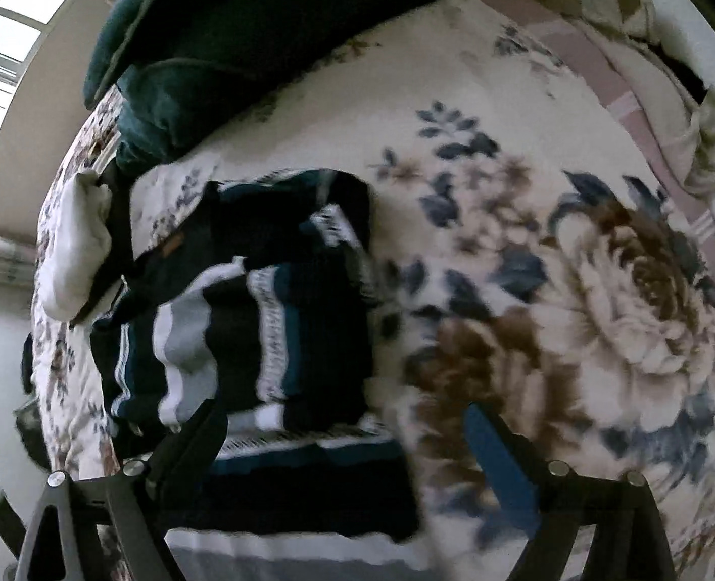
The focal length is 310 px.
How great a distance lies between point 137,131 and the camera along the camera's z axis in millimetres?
382

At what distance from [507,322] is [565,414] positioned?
95mm

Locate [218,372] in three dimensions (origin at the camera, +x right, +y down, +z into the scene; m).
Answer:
(-0.143, 0.083, 0.289)

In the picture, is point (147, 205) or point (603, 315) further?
point (147, 205)

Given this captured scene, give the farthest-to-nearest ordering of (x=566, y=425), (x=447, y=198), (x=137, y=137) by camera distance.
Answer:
(x=137, y=137) > (x=447, y=198) > (x=566, y=425)

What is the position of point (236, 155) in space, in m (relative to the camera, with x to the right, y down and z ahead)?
(-0.159, -0.183, 0.365)

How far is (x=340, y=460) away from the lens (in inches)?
9.35

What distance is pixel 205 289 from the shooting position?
0.30 m

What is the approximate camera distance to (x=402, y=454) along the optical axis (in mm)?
232

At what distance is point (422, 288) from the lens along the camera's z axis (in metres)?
0.26

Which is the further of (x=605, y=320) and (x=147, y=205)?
(x=147, y=205)

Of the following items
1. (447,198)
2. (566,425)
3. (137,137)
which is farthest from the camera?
(137,137)

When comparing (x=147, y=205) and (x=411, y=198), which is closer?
(x=411, y=198)

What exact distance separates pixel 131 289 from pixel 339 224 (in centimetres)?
33.5

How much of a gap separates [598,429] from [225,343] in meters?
0.36

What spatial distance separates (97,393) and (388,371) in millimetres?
501

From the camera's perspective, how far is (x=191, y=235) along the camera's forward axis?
346 millimetres

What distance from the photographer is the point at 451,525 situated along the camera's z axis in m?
0.20

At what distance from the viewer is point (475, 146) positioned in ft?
0.88

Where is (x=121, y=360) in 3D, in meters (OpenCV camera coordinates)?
(-0.338, 0.093, 0.341)

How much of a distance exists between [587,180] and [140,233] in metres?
0.59

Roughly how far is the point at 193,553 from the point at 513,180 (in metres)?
0.57

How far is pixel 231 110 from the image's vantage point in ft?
1.18
